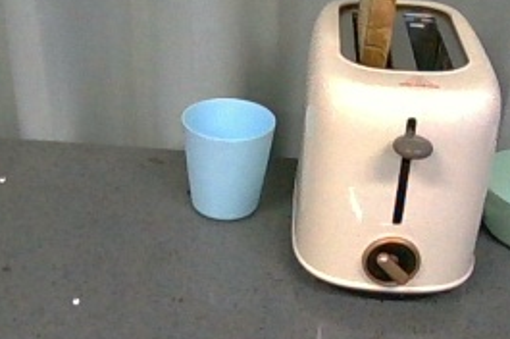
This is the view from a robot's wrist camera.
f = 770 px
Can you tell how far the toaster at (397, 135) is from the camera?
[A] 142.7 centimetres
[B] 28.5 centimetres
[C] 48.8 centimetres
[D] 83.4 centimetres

C

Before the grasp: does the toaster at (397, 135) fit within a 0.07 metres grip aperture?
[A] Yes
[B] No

B

